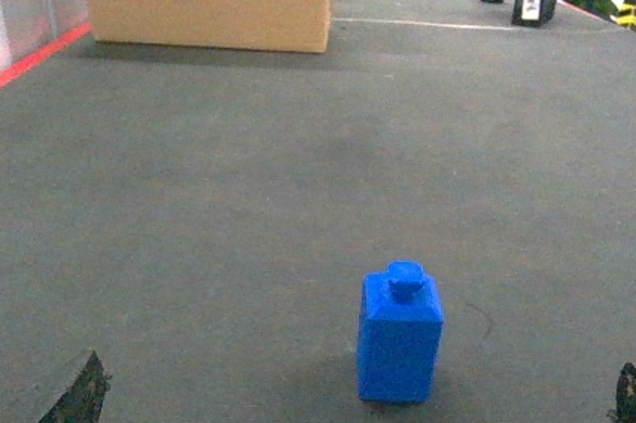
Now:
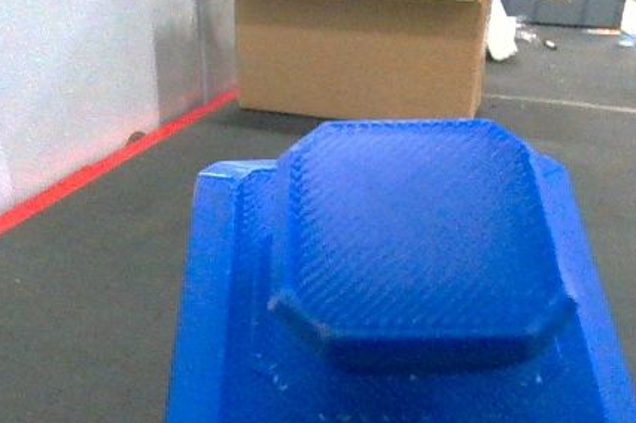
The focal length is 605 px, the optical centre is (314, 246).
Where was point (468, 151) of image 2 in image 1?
moved
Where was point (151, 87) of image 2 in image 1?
out of view
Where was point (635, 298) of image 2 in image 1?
[484, 166]
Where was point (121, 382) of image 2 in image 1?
[53, 278]
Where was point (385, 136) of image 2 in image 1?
moved
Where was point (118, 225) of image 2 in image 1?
[0, 154]
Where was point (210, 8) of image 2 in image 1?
out of view
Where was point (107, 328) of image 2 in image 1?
[22, 239]
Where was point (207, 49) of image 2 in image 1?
out of view
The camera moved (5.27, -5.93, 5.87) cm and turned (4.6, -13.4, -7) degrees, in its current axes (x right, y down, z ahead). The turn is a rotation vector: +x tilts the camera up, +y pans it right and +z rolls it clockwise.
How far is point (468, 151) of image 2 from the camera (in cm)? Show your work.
In image 1: it moved, so can't triangulate
Depth by eye: about 7.2 cm
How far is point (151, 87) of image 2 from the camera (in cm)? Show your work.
In image 1: out of view, so can't triangulate
Depth by eye: about 107.0 cm
